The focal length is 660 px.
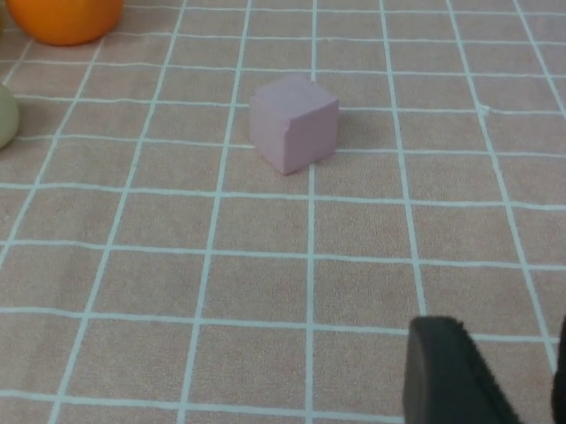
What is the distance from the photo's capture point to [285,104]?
0.337 metres

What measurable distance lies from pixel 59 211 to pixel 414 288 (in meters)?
0.179

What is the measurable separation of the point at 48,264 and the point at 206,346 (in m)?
0.090

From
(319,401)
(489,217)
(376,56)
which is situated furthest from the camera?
(376,56)

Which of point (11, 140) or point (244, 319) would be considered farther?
point (11, 140)

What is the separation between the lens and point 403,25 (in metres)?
0.446

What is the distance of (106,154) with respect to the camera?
0.360m

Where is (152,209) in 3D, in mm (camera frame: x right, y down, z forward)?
(-66, -1, 330)

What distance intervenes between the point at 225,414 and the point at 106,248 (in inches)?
4.16

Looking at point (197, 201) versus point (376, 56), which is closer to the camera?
point (197, 201)

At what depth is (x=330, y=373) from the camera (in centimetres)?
26.4

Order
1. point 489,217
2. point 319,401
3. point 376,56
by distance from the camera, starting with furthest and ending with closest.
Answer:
point 376,56 > point 489,217 > point 319,401

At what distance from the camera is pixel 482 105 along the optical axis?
0.386m

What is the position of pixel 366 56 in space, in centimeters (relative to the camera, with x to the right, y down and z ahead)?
(5.3, -9.9, 42.1)

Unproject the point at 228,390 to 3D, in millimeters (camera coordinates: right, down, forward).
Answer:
(-21, 71, 259)

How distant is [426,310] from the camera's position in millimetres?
286

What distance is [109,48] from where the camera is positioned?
0.437 metres

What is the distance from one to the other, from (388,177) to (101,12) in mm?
228

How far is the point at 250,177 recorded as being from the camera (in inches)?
13.56

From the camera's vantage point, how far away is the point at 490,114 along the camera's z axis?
0.379 meters

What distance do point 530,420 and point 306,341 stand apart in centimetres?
8.8

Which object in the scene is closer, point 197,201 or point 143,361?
point 143,361

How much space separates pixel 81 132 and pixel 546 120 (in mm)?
261
